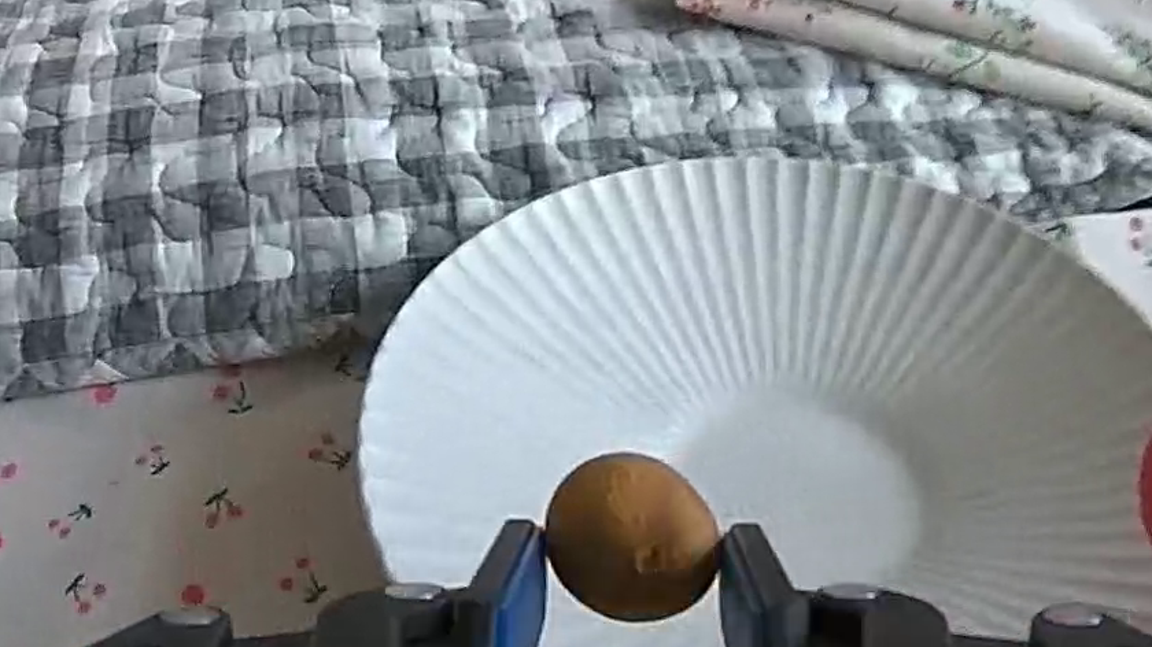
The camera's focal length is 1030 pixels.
Is the brown fruit at (x=635, y=538) narrower than a width of 1 cm? True or false?
false
Would carrying the white ribbed bowl at (x=888, y=377) to the brown fruit at (x=635, y=538) move it farther from the camera or closer to the camera?
closer
The white ribbed bowl at (x=888, y=377) stays where it is. Does the brown fruit at (x=635, y=538) need to be moved left or right to reach it?
right
Assuming the brown fruit at (x=635, y=538) stays put, should the white ribbed bowl at (x=888, y=377) be carried down or up in the picture to reach it?
down
